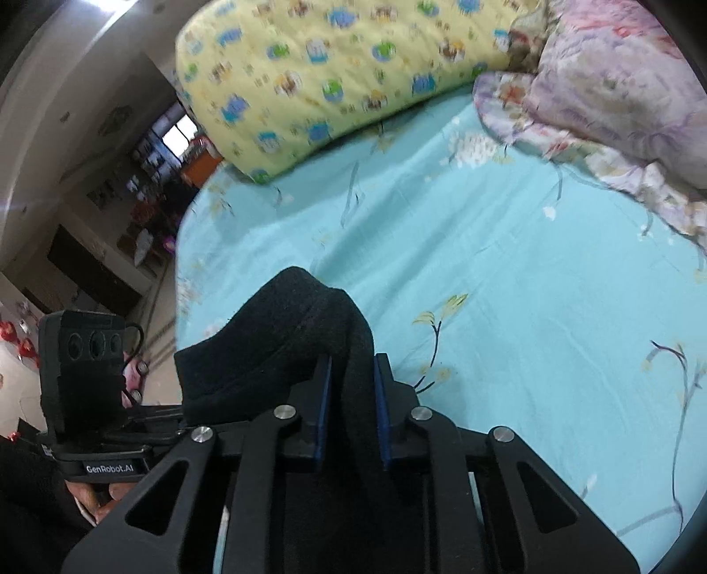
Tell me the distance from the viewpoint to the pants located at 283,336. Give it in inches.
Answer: 4.5
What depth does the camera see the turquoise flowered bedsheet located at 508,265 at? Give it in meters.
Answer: 0.151
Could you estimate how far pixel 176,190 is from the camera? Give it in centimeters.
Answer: 290.5
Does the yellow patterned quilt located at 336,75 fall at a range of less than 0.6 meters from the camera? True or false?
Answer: true
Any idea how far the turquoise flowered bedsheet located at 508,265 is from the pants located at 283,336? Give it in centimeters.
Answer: 13.9
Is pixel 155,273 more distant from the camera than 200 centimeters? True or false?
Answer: true
